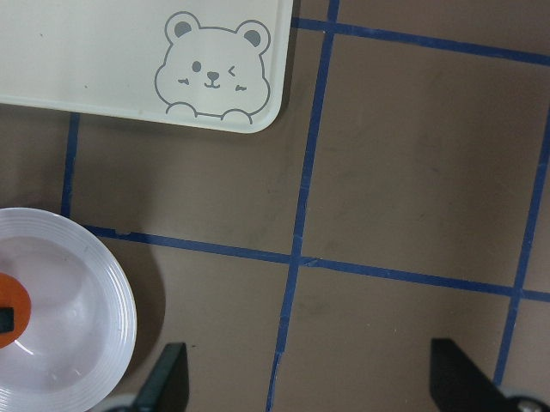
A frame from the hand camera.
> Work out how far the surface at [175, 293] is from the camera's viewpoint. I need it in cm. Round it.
42 centimeters
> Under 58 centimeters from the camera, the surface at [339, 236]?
Yes
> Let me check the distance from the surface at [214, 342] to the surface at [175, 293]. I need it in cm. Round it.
7 centimeters
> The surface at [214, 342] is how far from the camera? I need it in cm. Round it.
43 centimeters
